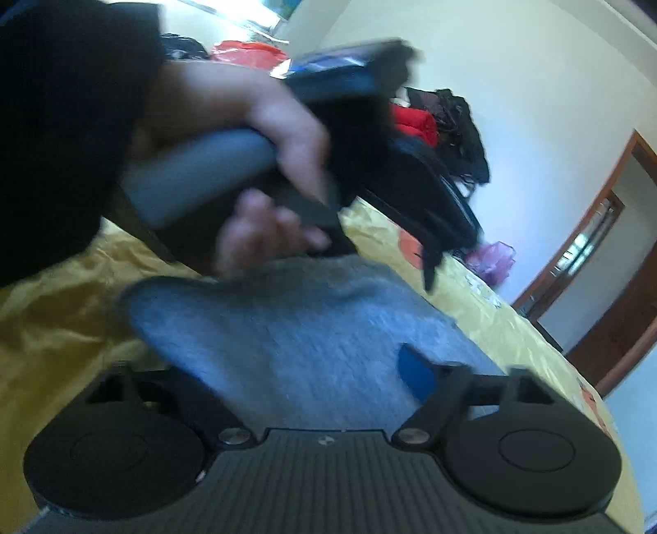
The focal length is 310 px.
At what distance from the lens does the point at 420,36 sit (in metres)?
1.866

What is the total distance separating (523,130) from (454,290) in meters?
2.114

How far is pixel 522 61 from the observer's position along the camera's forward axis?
60.58 inches

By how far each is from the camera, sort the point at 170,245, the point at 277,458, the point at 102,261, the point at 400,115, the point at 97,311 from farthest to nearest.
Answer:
the point at 400,115, the point at 102,261, the point at 97,311, the point at 170,245, the point at 277,458

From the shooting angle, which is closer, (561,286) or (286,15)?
(286,15)

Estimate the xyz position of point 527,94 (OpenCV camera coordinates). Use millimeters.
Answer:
(1525, -1350, 1612)

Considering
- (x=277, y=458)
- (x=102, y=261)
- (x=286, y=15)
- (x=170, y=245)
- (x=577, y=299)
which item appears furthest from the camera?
(x=577, y=299)

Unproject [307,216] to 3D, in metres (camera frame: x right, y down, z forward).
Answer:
(-0.007, -0.026, 0.132)

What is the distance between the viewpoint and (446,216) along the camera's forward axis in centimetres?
17.2

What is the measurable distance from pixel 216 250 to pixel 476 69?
8.440ft

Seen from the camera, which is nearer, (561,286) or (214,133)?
(214,133)

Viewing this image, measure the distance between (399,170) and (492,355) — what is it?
11.59 inches

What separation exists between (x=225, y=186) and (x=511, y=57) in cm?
265.7

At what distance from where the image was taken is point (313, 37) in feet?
7.076

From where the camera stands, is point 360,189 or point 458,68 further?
point 458,68

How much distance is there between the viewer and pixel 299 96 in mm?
132

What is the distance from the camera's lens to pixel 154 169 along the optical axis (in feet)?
0.284

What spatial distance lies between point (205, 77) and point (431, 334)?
22.8 cm

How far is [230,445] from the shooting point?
0.175ft

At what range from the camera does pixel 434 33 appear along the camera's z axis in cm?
180.3

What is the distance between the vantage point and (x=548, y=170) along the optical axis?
1.702 m

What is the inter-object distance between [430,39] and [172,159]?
2726 millimetres

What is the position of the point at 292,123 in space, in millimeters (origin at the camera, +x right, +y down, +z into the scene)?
(-13, -61, 113)
